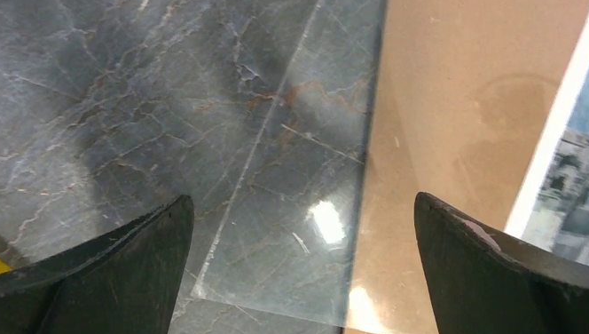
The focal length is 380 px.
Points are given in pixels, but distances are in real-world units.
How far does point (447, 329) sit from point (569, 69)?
153mm

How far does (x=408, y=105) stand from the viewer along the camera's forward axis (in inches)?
6.54

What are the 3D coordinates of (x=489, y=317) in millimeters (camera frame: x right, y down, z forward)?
(45, 35, 88)

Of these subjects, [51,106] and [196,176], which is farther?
[196,176]

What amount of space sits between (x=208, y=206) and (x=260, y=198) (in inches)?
0.83

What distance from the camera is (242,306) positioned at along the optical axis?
175 mm

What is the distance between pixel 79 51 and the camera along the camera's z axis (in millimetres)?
128

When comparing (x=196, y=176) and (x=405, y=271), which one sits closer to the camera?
(x=196, y=176)

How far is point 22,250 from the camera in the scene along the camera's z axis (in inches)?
5.57

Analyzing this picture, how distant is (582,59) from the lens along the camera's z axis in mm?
187

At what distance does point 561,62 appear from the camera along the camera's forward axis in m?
0.184

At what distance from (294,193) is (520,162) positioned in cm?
12.1

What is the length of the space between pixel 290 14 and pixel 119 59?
0.063m

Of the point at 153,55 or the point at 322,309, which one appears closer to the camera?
the point at 153,55

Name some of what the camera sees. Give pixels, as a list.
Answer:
- clear sheet (297,232)

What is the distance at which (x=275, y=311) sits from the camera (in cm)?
18.0

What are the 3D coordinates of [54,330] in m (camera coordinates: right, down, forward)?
(-0.042, 0.029, 0.069)

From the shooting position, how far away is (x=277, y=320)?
7.17 inches
